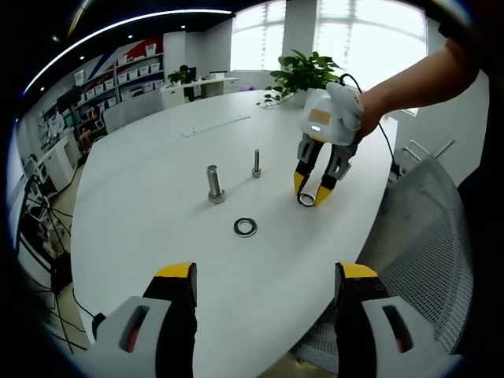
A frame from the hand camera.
To grasp the washer at column 240, row 220, what opening width is needed (centimeters)?
Answer: 3.5 cm
What is the true 3D distance from the washer at column 240, row 220 to the large bolt at column 217, row 194 (centimeters)?
Answer: 6.2 cm
Find the distance between the large bolt at column 217, row 194 and the camera. In centimeters, please.
Answer: 27.8 cm
